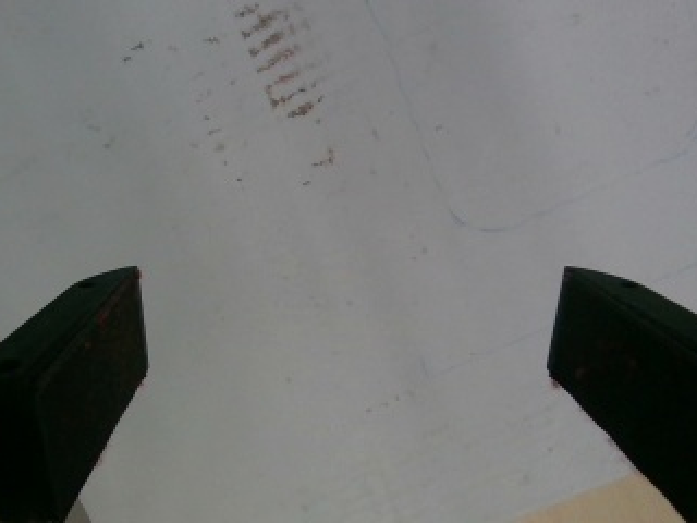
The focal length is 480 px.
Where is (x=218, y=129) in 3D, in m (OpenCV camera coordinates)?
(-0.080, -0.081, 0.286)

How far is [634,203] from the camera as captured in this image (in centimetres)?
32.0

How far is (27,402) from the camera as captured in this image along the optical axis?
0.187 feet

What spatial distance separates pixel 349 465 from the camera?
0.33m

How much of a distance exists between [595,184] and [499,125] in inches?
2.87

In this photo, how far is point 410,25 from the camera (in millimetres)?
290

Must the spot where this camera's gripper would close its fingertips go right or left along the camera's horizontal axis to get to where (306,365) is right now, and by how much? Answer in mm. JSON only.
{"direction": "left", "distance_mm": 26}

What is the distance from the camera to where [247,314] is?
30.4 centimetres

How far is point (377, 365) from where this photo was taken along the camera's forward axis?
1.039ft

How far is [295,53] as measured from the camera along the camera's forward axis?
285 millimetres

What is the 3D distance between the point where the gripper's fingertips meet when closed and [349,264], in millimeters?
193

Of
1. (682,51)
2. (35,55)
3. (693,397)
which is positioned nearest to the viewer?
(693,397)

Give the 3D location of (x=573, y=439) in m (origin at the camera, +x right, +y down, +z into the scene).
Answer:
(0.152, 0.121, 0.337)

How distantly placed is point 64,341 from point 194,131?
24.3cm

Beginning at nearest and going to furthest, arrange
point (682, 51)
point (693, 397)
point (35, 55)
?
1. point (693, 397)
2. point (35, 55)
3. point (682, 51)

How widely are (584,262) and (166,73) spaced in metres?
0.29

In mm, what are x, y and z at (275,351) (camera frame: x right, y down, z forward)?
(-49, 60, 309)

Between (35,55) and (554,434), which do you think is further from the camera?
(554,434)

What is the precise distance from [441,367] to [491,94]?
0.578 feet

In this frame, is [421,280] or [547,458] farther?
[547,458]

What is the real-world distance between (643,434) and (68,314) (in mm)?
94

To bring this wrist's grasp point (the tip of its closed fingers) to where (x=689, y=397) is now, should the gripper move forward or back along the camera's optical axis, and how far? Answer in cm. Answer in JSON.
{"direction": "back", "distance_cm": 4.2}

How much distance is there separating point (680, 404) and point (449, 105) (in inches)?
10.06

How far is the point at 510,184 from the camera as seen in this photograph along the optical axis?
1.016 feet

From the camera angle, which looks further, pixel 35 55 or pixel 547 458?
pixel 547 458

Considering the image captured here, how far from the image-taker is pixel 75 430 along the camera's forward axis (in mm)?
67

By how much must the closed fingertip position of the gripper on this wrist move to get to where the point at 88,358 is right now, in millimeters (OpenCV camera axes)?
(-38, 9, -43)
